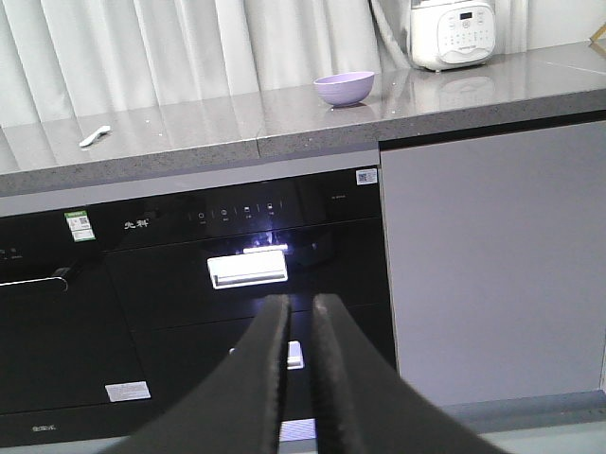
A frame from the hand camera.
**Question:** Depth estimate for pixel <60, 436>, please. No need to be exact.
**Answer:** Roughly 120 centimetres.

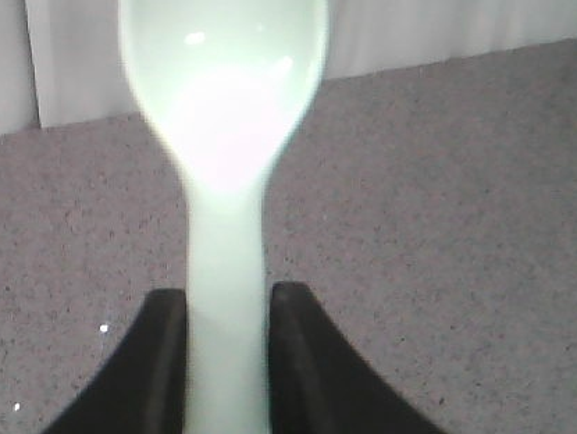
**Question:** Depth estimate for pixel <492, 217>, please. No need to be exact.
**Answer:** Roughly 68 centimetres.

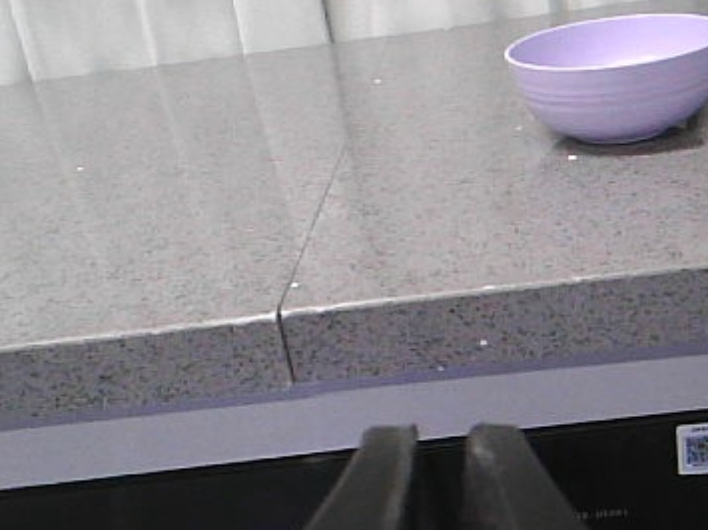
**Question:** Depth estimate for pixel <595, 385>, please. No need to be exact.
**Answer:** Roughly 47 centimetres.

